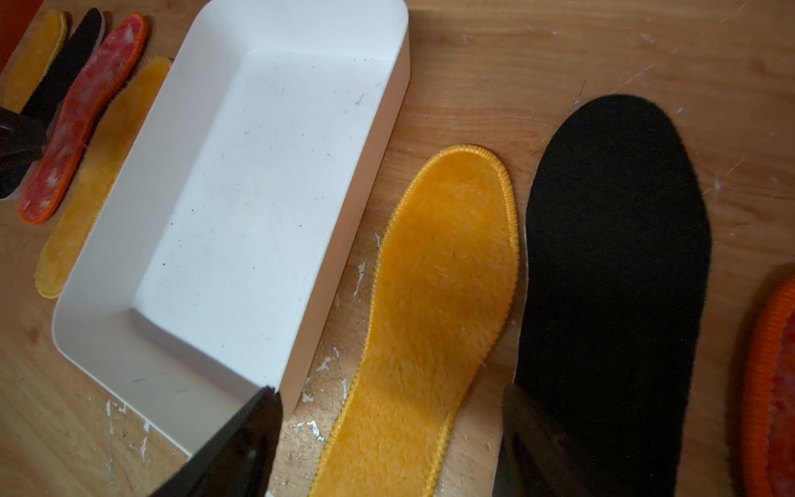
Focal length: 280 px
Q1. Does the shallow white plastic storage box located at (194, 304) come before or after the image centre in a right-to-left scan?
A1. after

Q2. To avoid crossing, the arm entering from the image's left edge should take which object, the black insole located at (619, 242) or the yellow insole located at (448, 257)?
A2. the yellow insole

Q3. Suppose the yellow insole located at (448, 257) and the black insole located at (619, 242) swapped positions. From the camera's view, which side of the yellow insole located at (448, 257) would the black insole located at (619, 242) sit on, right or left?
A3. left

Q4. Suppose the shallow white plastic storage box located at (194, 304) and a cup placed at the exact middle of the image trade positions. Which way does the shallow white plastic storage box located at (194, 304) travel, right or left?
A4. right

